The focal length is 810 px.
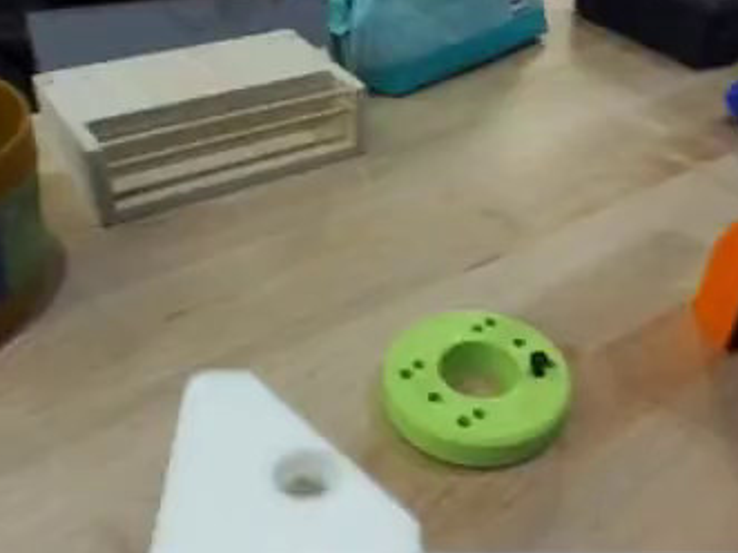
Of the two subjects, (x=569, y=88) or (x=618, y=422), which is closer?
(x=618, y=422)

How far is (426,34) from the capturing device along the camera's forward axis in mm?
645

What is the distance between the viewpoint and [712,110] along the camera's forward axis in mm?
648

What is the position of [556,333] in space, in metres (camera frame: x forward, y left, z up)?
(0.430, -0.101, -0.031)

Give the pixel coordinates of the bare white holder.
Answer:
(273, 513)

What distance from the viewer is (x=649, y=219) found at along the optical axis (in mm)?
518

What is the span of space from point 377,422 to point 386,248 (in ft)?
0.45

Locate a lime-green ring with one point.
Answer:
[476,384]

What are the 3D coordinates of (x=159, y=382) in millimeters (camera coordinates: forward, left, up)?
(396, 100, -51)

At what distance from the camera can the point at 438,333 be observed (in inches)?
15.67

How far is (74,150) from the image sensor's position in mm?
495

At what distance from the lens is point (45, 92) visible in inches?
20.35

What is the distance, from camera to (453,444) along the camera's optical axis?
0.35m

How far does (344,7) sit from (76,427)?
0.38 metres

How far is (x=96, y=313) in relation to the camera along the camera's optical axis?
1.427 ft

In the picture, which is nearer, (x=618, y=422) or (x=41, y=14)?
(x=618, y=422)

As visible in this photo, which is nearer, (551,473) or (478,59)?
(551,473)

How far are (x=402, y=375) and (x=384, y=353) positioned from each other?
3.6 cm

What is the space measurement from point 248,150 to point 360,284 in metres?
0.14
